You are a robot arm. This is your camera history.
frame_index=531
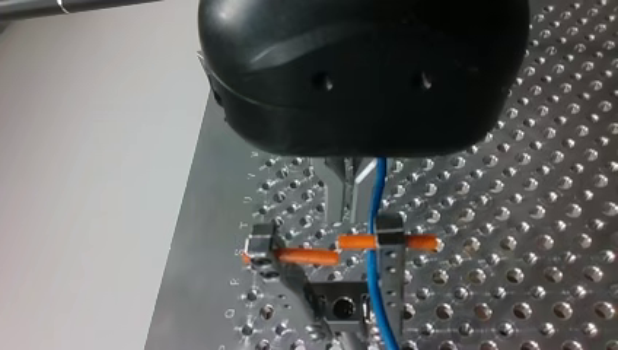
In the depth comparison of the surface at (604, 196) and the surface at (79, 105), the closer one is the surface at (604, 196).
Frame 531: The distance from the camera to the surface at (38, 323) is 0.301 m.
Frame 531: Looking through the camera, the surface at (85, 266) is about 0.319 m away.
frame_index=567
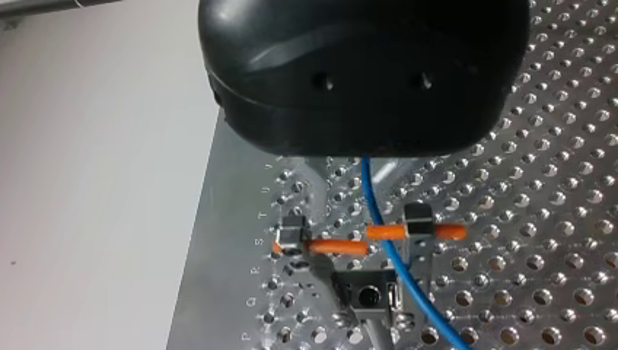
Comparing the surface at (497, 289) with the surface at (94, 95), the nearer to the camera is the surface at (497, 289).
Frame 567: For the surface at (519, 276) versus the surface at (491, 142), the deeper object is the surface at (491, 142).
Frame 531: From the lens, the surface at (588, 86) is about 0.306 m away.
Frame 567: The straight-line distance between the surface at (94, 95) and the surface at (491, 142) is 0.370 m.
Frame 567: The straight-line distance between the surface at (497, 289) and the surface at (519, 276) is 0.015 m.
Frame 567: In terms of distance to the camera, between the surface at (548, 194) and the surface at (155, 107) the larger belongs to the surface at (155, 107).
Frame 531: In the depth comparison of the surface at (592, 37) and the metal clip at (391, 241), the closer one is the metal clip at (391, 241).
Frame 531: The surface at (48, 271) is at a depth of 0.323 m.
